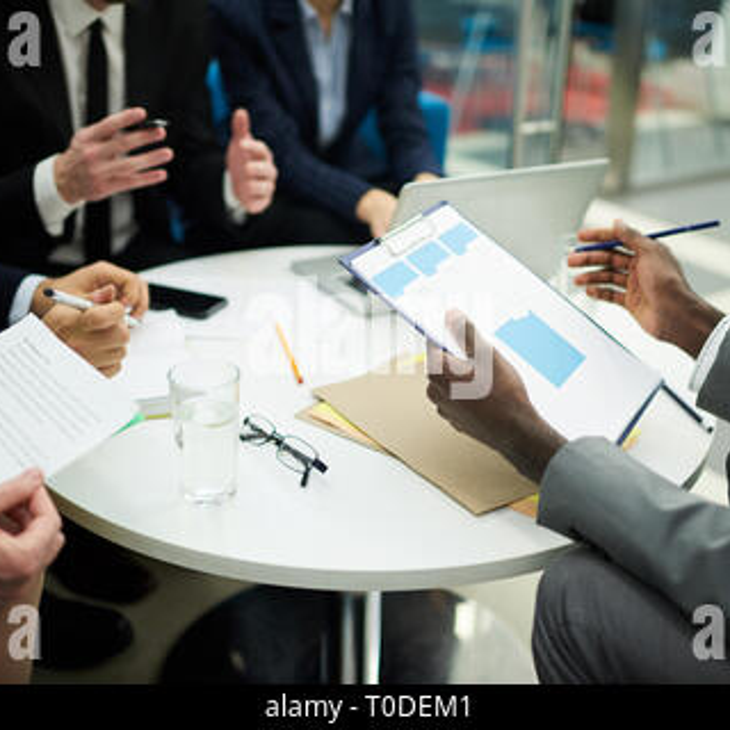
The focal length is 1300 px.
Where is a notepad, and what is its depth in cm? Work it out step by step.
Position in the image: (509, 322)
Endpoints: (384, 238), (642, 414)
Span in pixels = √((642 - 384)² + (414 - 238)²) = 312 px
Physical span ≈ 29.2 cm
Depth = focal length · physical span / span in pixels = 1300 · 29.2 / 312 = 121.7 cm
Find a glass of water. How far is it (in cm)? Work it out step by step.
Position in the image: (206, 427)
Endpoints: (204, 361), (211, 503)
Span in pixels = √((211 - 204)² + (503 - 361)²) = 142 px
Physical span ≈ 12.4 cm
Depth = focal length · physical span / span in pixels = 1300 · 12.4 / 142 = 113.5 cm
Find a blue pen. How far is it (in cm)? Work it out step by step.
Position in the image: (649, 236)
Endpoints: (573, 252), (719, 222)
Span in pixels = √((719 - 573)² + (252 - 222)²) = 149 px
Physical span ≈ 15.6 cm
Depth = focal length · physical span / span in pixels = 1300 · 15.6 / 149 = 136.1 cm
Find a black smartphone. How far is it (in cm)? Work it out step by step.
Position in the image: (185, 302)
Endpoints: (149, 295), (224, 306)
Span in pixels = √((224 - 149)² + (306 - 295)²) = 76 px
Physical span ≈ 8.8 cm
Depth = focal length · physical span / span in pixels = 1300 · 8.8 / 76 = 150.5 cm
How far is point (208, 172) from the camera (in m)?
1.921
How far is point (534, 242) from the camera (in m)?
1.482
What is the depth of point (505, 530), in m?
1.136
